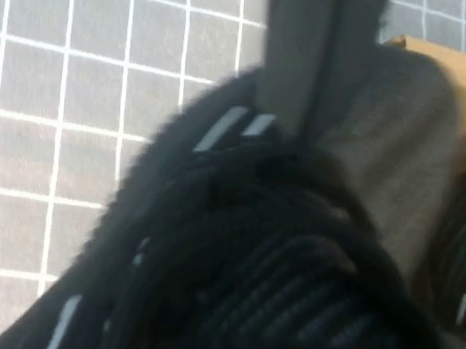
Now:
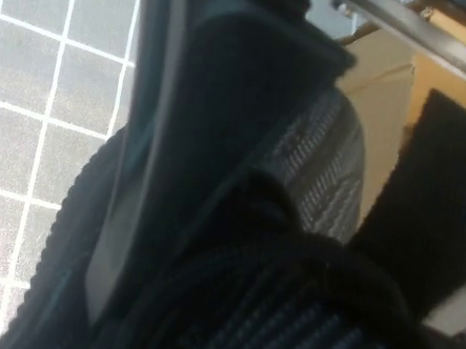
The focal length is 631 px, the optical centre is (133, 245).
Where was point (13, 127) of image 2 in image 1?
[22, 212]
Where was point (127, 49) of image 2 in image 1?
[122, 123]
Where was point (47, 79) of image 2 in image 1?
[49, 162]
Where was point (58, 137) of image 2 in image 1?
[66, 215]
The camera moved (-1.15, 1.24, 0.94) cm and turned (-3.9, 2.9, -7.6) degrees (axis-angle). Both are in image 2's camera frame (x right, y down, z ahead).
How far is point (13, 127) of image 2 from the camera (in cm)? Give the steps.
In image 1: (22, 212)
Lens distortion: small
With the camera's turn undone = (22, 212) rotated by (3.9, -2.9, 7.6) degrees = (-4, 151)
Parallax in y = 151 - 127 = 24 px
Pixels from centre = 151 - 245 = -94 px
Depth = (focal length * move down - pixels from centre * move ahead) / parallax = (631 * 1.24 - (-94) * 0.94) / 24 = (782.44 - (-88.36)) / 24 = 870.8 / 24 = 36.3 cm
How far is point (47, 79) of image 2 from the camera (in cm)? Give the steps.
In image 1: (49, 162)
Lens distortion: small
With the camera's turn undone = (49, 162) rotated by (3.9, -2.9, 7.6) degrees = (30, 104)
Parallax in y = 104 - 79 = 25 px
Pixels from centre = 104 - 245 = -141 px
Depth = (focal length * move down - pixels from centre * move ahead) / parallax = (631 * 1.24 - (-141) * 0.94) / 25 = (782.44 - (-132.54)) / 25 = 914.98 / 25 = 36.6 cm
